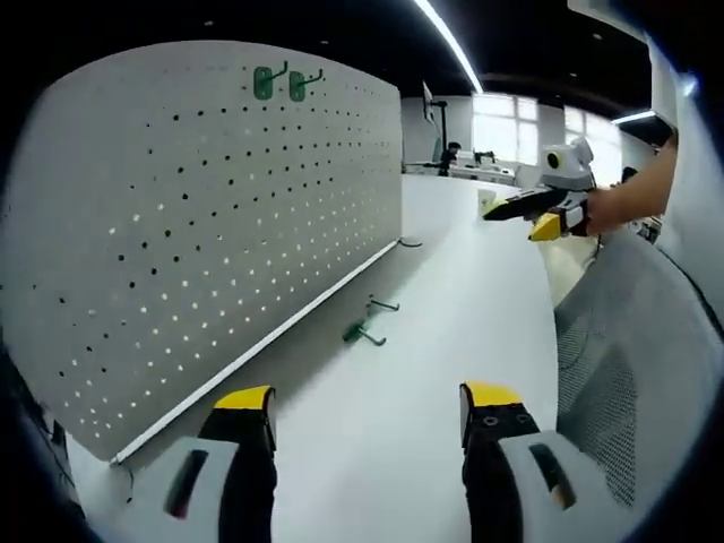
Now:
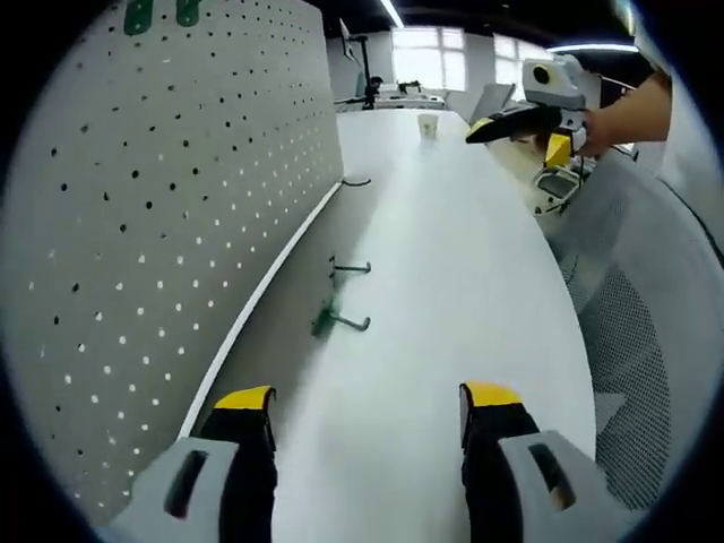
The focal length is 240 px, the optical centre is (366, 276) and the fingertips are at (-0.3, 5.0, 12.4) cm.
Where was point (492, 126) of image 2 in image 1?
[507, 206]
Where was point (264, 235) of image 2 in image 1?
[316, 274]
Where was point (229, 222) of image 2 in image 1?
[286, 260]
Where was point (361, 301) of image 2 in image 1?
[385, 327]
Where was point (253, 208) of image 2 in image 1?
[313, 252]
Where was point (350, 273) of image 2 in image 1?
[382, 308]
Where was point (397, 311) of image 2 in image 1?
[413, 338]
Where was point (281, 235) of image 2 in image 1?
[331, 276]
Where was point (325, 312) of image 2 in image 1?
[355, 327]
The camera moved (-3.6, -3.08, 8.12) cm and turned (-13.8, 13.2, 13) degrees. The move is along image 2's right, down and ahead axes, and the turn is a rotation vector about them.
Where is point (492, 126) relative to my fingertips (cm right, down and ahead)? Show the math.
In image 1: (507, 206)
Lens distortion: too large to triangulate
Depth by eye ≈ 17.9 cm
Right of the camera ≈ 12.6 cm
Down from the camera ≈ -15.0 cm
Offset = (right, down, depth) − fingertips = (12.6, -15.0, 17.9) − (-0.3, 5.0, 12.4) = (12.9, -20.0, 5.5) cm
Between the fingers? no
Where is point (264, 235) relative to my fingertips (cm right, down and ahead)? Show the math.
In image 1: (316, 274)
Lens distortion: too large to triangulate
Depth by eye ≈ 25.1 cm
Right of the camera ≈ -11.5 cm
Down from the camera ≈ -4.6 cm
Offset = (right, down, depth) − fingertips = (-11.5, -4.6, 25.1) − (-0.3, 5.0, 12.4) = (-11.2, -9.6, 12.7) cm
Between the fingers? no
